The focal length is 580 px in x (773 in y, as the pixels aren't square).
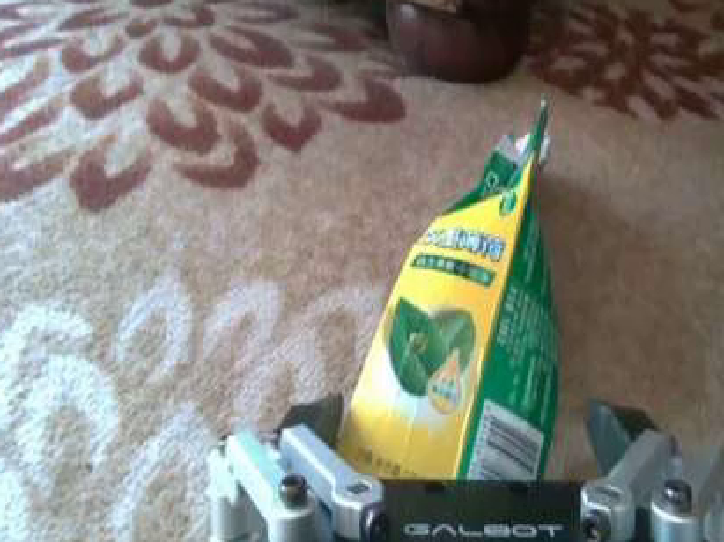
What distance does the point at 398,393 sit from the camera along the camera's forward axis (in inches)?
8.16

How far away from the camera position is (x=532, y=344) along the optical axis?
21.3 centimetres

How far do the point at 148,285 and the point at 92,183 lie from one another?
0.088 m

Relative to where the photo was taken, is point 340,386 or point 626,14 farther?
point 626,14

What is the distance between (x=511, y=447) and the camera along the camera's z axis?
0.658 ft

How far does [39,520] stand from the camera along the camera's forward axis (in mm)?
215

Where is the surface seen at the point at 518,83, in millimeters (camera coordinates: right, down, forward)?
(123, -111, 432)

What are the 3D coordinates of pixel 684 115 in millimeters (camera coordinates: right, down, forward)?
(243, -88, 399)

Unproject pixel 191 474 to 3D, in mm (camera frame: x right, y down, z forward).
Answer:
(-62, 56, 223)

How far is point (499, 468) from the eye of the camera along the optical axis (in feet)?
0.647

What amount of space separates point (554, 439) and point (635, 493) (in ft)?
0.317

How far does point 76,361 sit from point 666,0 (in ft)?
1.949

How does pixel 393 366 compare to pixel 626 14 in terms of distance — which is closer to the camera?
pixel 393 366

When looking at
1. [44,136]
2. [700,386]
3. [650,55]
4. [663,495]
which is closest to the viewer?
[663,495]

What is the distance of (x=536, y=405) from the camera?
0.681 ft

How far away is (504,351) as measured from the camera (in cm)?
20.9

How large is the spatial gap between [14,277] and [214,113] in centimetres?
14.6

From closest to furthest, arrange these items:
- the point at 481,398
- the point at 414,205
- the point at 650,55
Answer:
1. the point at 481,398
2. the point at 414,205
3. the point at 650,55

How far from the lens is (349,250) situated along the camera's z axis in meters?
0.302

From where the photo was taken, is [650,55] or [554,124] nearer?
[554,124]

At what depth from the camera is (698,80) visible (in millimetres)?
440

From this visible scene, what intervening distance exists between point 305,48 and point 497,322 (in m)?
0.312

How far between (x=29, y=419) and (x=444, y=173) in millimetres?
226
